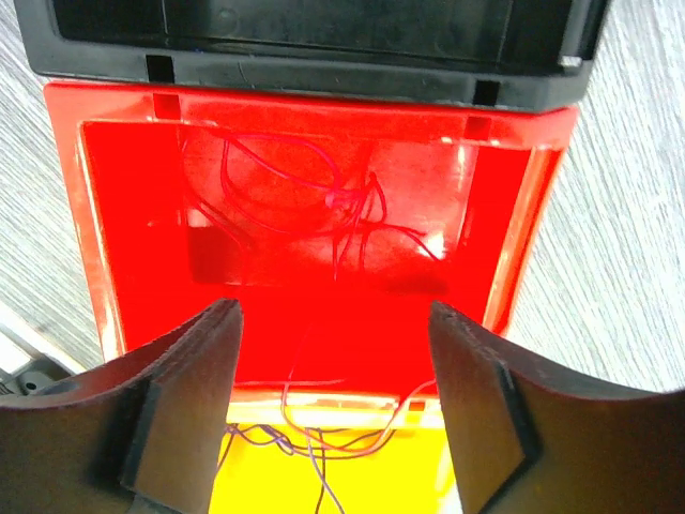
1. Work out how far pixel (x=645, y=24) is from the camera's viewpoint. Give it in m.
0.180 m
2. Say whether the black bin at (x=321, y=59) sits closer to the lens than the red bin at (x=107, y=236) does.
yep
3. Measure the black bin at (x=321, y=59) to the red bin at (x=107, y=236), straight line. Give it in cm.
8.9 cm
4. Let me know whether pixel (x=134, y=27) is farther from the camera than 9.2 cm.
yep
